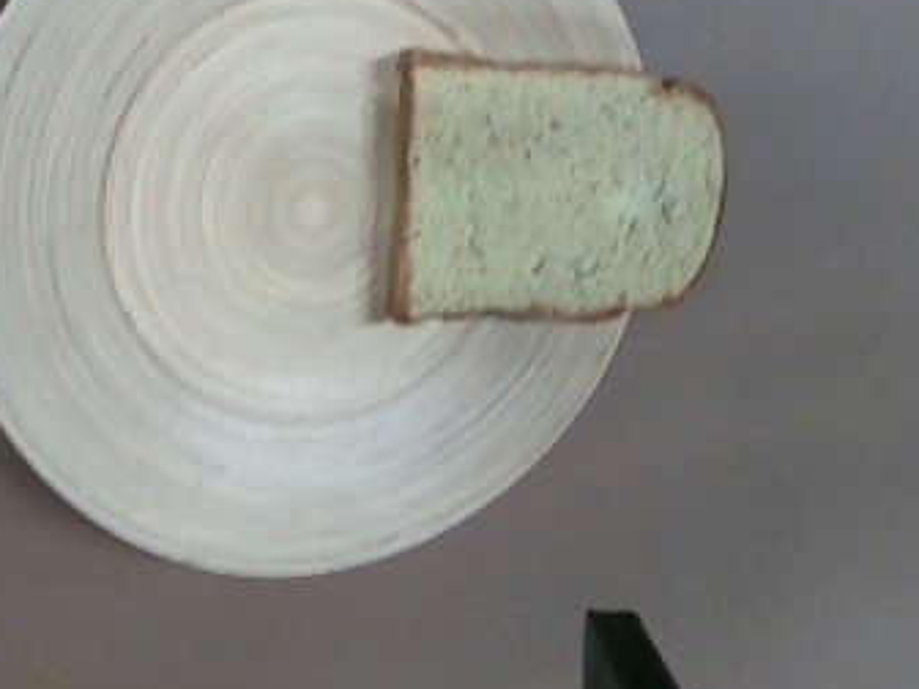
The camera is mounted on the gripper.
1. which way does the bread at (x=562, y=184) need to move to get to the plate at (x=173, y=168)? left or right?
left
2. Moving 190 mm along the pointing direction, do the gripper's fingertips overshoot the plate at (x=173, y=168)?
No
